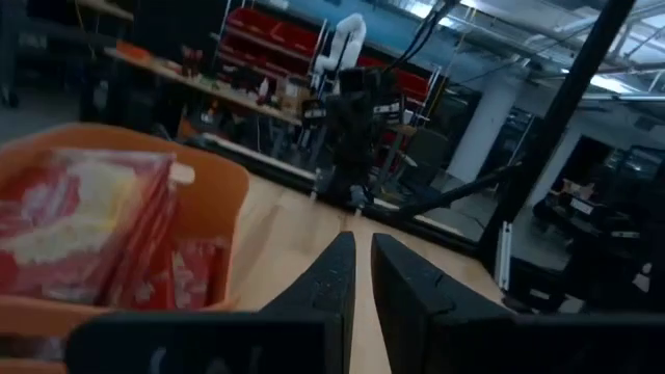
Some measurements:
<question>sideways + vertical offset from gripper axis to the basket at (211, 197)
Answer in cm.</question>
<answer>Go 15.7 cm left and 8.9 cm down.</answer>
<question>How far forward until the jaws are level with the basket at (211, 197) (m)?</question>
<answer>0.274 m from the fingertips.</answer>
